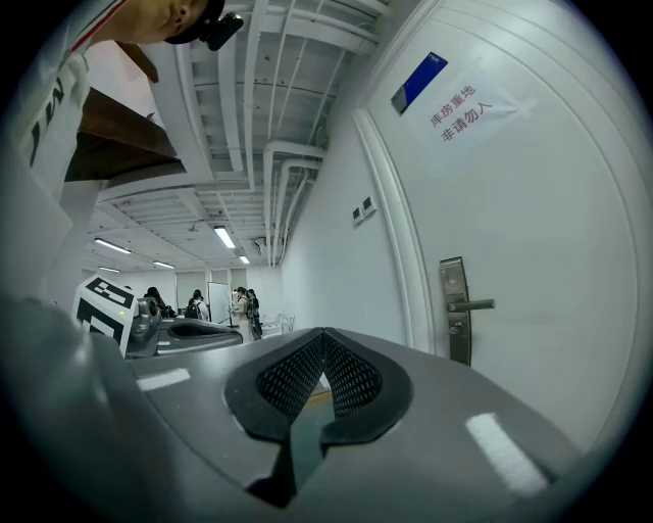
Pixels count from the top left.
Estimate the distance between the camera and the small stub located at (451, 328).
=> 352 millimeters
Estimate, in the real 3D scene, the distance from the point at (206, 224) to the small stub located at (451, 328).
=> 3116 millimeters
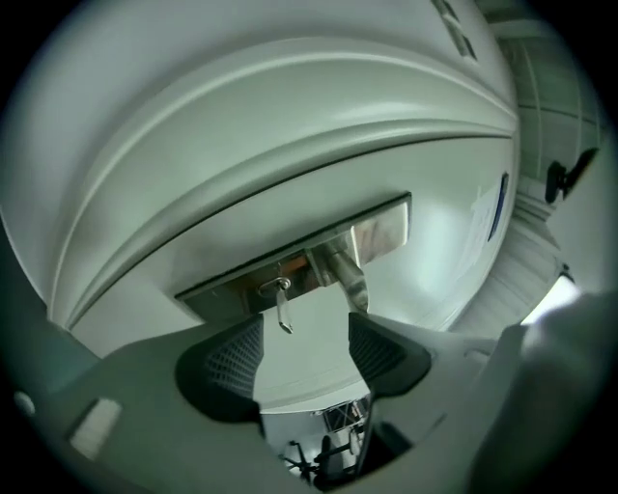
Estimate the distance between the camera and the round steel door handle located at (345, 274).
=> 134 millimeters
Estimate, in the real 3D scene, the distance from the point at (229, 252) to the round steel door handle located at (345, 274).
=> 114 millimeters
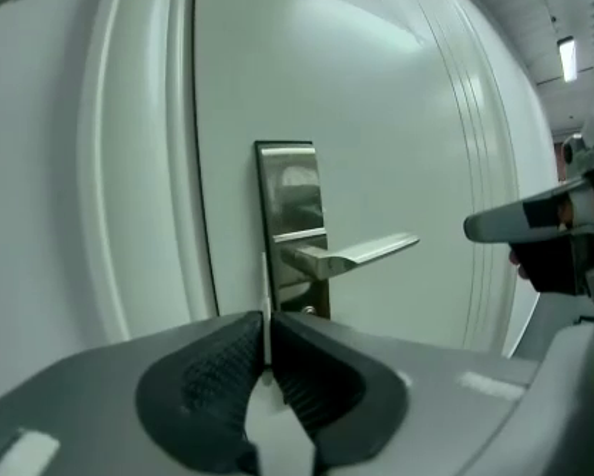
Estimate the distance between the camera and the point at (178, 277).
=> 183 millimeters
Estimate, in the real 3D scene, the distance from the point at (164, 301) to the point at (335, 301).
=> 193 millimeters
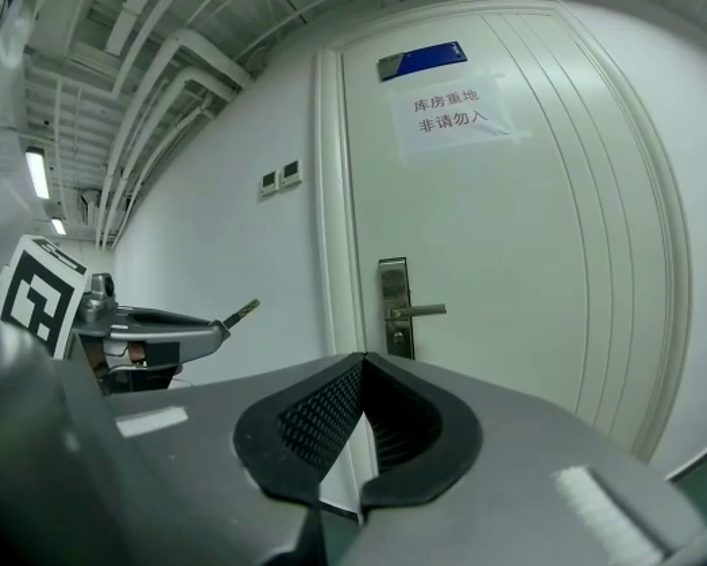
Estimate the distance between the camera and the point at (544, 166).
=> 309 millimeters
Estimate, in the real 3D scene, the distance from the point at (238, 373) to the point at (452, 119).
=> 1192 millimeters
